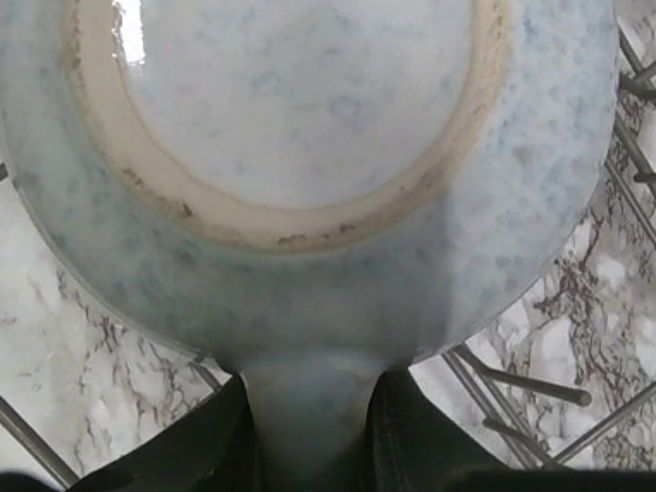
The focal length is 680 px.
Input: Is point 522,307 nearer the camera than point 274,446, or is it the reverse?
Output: Point 274,446.
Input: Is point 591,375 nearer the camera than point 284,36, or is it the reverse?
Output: Point 284,36.
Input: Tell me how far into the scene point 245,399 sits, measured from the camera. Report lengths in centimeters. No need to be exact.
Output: About 11 centimetres.
